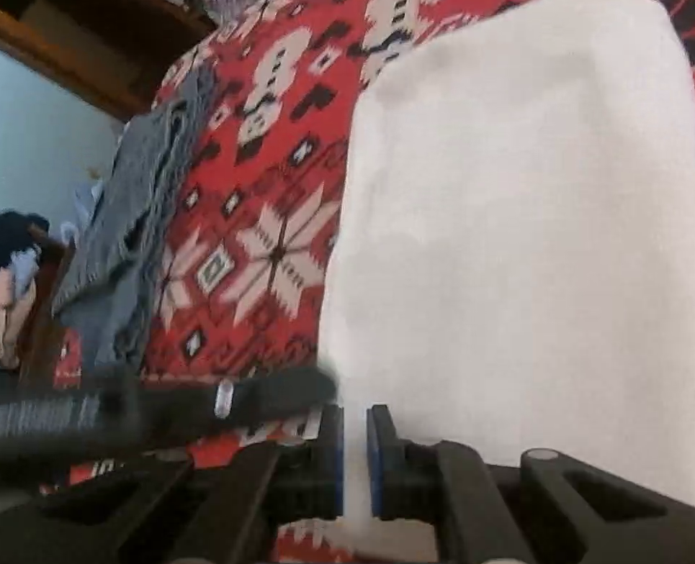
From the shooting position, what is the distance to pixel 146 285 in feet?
1.31

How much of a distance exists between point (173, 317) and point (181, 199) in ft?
0.41

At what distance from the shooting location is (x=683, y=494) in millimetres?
105

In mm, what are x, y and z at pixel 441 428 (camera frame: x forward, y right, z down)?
(157, 28, 44)

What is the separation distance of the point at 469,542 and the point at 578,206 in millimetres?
116

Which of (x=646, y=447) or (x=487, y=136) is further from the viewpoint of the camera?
(x=487, y=136)

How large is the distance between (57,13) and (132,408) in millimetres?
2490

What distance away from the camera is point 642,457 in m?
0.12

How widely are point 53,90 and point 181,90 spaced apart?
1.47m

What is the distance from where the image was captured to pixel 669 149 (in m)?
0.14

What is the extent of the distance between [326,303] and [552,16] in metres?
0.14

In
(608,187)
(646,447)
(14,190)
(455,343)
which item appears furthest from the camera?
(14,190)

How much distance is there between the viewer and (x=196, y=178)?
0.44 m

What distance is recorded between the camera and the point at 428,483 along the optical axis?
3.45 inches

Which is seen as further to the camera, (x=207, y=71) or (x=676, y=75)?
(x=207, y=71)

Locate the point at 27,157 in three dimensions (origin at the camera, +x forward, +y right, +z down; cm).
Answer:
(150.3, -105.2, -41.4)

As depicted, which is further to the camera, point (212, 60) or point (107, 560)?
point (212, 60)

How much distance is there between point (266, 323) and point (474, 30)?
0.19 meters

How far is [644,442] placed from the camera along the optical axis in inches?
4.58

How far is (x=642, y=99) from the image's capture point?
0.14m

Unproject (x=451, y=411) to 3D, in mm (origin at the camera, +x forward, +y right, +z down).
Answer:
(157, 31, 39)

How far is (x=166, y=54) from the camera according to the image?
84.70 inches

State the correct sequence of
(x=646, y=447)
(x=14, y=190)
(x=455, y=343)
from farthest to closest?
(x=14, y=190), (x=455, y=343), (x=646, y=447)
